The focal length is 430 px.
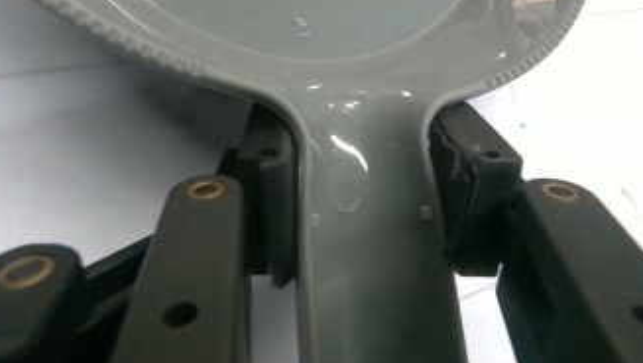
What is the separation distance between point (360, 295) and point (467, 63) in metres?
0.069

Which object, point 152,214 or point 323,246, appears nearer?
point 323,246

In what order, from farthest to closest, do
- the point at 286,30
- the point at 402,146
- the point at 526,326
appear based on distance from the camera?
the point at 286,30, the point at 402,146, the point at 526,326

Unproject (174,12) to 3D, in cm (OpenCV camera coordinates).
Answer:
(-3.8, -4.4, 10.9)

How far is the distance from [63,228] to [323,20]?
88 mm

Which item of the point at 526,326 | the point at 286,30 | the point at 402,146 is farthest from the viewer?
the point at 286,30

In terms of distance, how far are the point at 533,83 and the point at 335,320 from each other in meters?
0.134

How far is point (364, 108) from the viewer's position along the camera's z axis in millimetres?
102

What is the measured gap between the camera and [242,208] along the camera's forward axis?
7.4 centimetres

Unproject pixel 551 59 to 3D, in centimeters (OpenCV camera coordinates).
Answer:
(9.5, -5.0, 17.2)

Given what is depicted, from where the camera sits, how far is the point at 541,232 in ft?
0.227

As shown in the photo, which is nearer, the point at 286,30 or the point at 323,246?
the point at 323,246

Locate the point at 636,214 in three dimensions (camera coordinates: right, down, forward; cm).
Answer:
(12.7, 1.3, 16.8)

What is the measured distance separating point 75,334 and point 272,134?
0.048 metres

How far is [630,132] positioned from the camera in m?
0.178

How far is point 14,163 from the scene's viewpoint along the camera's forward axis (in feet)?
0.338

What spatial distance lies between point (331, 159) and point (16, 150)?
7.6cm

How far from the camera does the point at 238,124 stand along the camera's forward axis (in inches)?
4.89

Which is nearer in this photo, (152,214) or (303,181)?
(303,181)

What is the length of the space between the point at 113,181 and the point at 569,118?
0.166 m

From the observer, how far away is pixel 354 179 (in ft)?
0.311

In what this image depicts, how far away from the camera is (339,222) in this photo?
3.58 inches

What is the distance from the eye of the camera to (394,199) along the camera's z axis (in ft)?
0.307
